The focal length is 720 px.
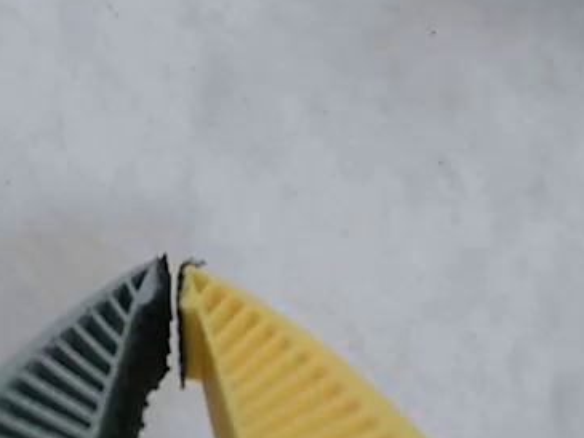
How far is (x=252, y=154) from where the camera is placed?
0.161 m

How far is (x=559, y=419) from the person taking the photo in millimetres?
151

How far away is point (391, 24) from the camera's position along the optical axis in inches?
6.64

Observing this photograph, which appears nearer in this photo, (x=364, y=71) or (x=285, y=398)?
(x=285, y=398)

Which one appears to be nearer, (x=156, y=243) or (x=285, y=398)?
(x=285, y=398)

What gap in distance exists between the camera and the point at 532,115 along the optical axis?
0.540 feet

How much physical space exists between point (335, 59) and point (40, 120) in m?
0.070

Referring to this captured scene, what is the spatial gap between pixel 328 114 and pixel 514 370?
6.5cm

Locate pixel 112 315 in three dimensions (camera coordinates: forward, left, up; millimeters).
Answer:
(115, 29, -16)

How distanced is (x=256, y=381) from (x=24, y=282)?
0.074 metres

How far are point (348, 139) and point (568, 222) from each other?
4.9cm

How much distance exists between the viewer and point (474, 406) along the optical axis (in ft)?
0.496

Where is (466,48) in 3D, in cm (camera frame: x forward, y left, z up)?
(16.8, -4.0, 3.9)

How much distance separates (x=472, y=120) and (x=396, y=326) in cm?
4.9

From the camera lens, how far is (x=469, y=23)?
6.66 inches

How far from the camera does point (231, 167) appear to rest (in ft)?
0.527

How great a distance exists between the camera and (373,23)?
16.9 centimetres

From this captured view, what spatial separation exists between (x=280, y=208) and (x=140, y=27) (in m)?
0.056

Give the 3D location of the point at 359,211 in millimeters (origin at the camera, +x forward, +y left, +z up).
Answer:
(159, -14, 2)

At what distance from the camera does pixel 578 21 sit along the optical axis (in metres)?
0.169

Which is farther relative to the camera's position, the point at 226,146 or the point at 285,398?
the point at 226,146
